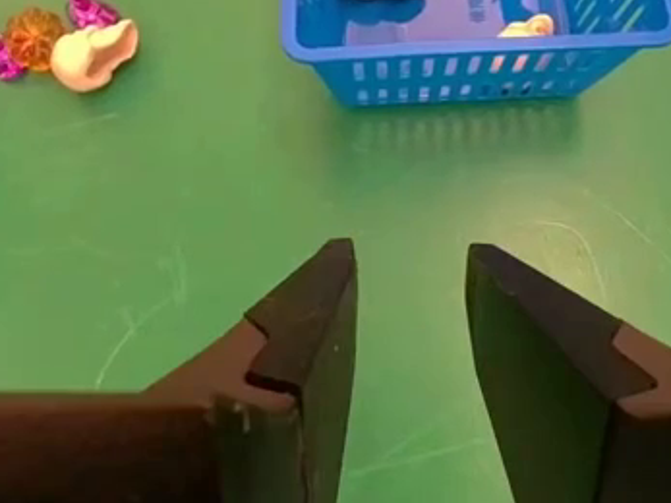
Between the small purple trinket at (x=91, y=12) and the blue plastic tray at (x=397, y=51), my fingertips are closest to the blue plastic tray.
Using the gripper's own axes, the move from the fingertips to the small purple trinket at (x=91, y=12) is 4.5 inches to the left, 0.9 inches up and 6.3 inches forward.
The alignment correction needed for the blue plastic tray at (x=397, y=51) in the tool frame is 0.1 inches to the right and 0.9 inches up.
